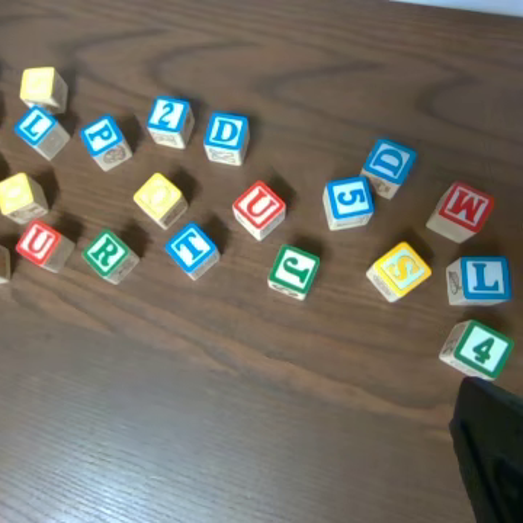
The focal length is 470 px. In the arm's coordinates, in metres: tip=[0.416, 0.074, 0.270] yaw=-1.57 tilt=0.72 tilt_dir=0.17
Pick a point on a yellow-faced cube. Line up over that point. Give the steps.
Yellow-faced cube: at (398, 270)
Where the gripper would land: (253, 405)
Offset right in the image ~ 0.107 m
Offset up in the image ~ 0.092 m
Image right, in the arm's axes = (cos(yaw), sin(yaw)) = (cos(-1.57), sin(-1.57)) = (0.001, -1.000)
Image up, in the arm's axes = (-sin(yaw), cos(yaw)) = (1.000, 0.001)
Move = offset right * image right + offset up * image up = 0.107 * (0.001, -1.000) + 0.092 * (1.000, 0.001) = (0.092, -0.107) m
New position = tip + move = (0.416, 0.074) + (0.092, -0.107) = (0.508, -0.033) m
Length of the move = sqrt(0.092**2 + (-0.107)**2) = 0.141 m
Lined up to begin with (within 0.02 m)? 0.141 >= 0.02, so no
